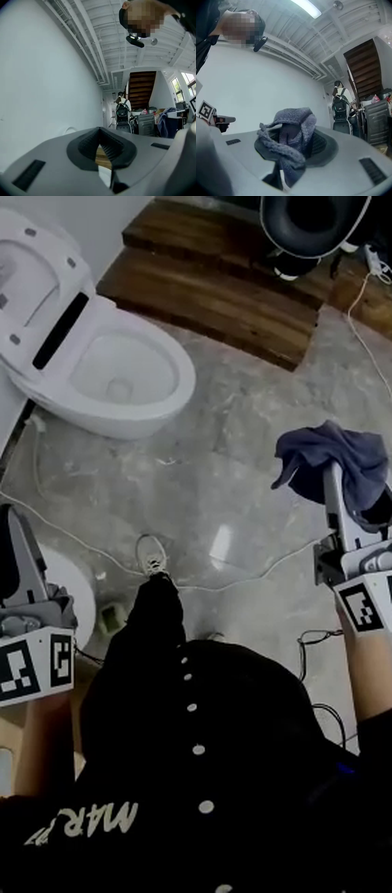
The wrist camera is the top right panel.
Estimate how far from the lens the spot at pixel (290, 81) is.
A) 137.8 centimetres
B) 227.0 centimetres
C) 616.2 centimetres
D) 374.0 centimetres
A) 137.8 centimetres
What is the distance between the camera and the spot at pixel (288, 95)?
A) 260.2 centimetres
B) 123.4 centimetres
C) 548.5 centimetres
B) 123.4 centimetres
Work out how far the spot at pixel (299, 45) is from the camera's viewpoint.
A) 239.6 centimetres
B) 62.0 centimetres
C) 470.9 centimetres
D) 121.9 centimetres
D) 121.9 centimetres
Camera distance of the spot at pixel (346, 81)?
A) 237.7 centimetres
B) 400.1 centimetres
A) 237.7 centimetres
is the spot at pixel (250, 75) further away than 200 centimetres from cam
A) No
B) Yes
A) No
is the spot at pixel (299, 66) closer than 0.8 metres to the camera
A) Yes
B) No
B) No
